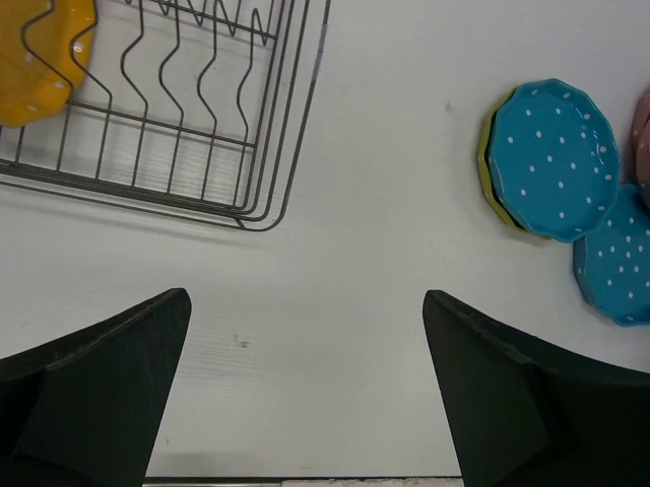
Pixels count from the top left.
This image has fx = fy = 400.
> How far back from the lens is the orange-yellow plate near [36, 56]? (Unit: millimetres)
307mm from the camera.
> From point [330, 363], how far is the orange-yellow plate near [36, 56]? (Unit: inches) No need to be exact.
Somewhere around 15in.
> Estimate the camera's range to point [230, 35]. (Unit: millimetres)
Roughly 393mm from the viewpoint.
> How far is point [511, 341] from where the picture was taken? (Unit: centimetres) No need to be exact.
Close to 9cm.
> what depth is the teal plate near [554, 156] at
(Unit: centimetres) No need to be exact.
The depth is 48cm.
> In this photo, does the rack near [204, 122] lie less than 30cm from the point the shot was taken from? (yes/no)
No
